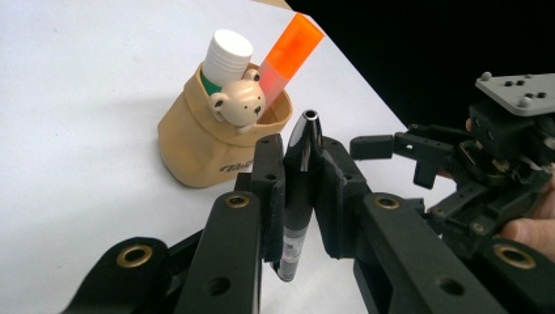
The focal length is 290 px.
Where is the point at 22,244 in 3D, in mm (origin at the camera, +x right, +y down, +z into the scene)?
(-137, 47, 152)

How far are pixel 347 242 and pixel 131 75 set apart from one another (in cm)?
25.0

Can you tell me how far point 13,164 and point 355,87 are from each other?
18.46 inches

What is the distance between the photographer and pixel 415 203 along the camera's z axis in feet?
0.690

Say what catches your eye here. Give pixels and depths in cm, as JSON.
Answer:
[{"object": "pen", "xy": [299, 190], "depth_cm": 9.7}]

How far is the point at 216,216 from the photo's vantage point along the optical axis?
0.068 m

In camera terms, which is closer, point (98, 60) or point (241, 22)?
point (98, 60)

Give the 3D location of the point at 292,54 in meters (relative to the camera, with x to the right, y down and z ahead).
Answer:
(0.011, -0.072, 0.199)

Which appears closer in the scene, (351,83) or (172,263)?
(172,263)

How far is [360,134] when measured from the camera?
0.419 meters

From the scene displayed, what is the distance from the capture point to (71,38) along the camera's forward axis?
24.4 cm

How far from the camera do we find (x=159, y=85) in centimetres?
26.6

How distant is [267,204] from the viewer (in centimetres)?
8.1

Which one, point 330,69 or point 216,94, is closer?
point 216,94

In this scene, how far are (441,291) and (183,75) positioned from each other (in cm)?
29.3

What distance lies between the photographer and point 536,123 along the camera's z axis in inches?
7.38

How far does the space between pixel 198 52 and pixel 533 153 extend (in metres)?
0.319

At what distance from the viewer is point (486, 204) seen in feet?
0.646
